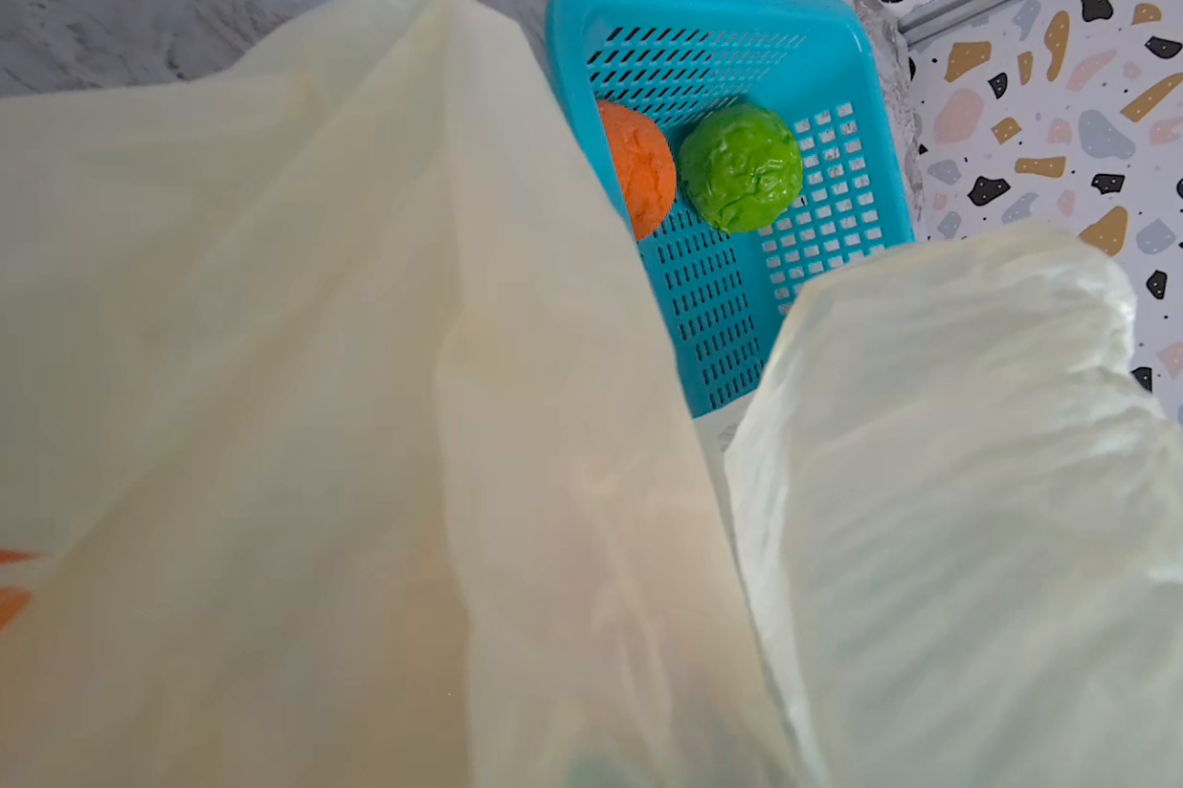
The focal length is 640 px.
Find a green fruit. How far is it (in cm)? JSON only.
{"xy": [742, 161], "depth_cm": 37.1}
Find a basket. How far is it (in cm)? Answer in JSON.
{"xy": [678, 41], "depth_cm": 28.5}
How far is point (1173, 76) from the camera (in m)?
0.644
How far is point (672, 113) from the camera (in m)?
0.361
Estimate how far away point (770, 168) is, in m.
0.374
